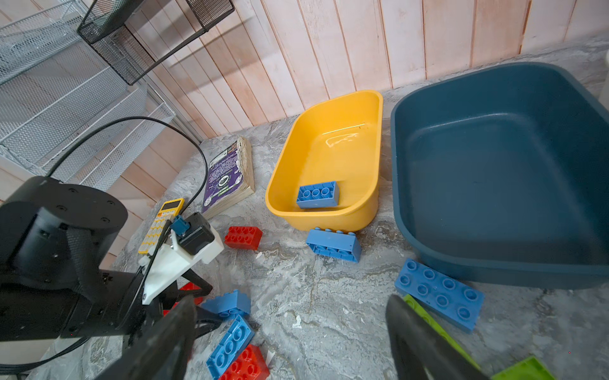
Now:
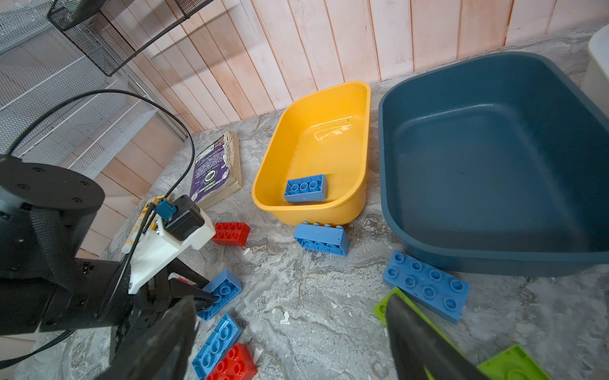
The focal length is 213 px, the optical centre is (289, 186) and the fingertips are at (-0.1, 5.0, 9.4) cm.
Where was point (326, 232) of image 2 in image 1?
[338, 238]
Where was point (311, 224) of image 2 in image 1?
[324, 229]
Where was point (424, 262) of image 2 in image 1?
[437, 270]
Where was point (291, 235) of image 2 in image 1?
[303, 240]
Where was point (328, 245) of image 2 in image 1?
[339, 251]
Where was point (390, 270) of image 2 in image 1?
[402, 278]
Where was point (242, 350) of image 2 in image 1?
[255, 352]
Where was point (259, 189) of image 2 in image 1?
[272, 195]
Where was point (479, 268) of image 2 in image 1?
[493, 278]
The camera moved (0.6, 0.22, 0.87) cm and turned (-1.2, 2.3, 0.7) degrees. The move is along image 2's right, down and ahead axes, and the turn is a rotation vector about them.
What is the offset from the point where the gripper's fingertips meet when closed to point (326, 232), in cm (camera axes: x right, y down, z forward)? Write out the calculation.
Same point in image 1: (338, 238)
Lens distortion: small
With the camera's turn undone = (338, 238) rotated by (1.2, -2.3, -0.7) degrees = (329, 232)
Parallax in x = 329 - 326 = 3 px, too small to triangulate
Estimated depth ≈ 25.6 cm
Right of the camera ≈ 4.4 cm
Down from the camera ≈ 5.3 cm
From the fingertips = (right, down, depth) - fingertips = (4.4, 5.3, 25.6) - (-0.1, 5.0, 9.4) = (4.5, 0.3, 16.2) cm
Would closing now pinch that exact spot? no
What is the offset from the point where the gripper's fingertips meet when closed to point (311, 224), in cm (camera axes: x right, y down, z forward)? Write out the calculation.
Same point in image 1: (324, 229)
Lens distortion: small
With the camera's turn undone = (324, 229) rotated by (1.2, -2.3, -0.7) degrees = (316, 224)
Parallax in x = 316 - 311 = 5 px, too small to triangulate
Estimated depth ≈ 28.7 cm
Right of the camera ≈ 3.0 cm
Down from the camera ≈ 4.8 cm
From the fingertips = (right, down, depth) - fingertips = (3.0, 4.8, 28.7) - (-0.1, 5.0, 9.4) = (3.1, -0.2, 19.3) cm
Would closing now pinch that exact spot? no
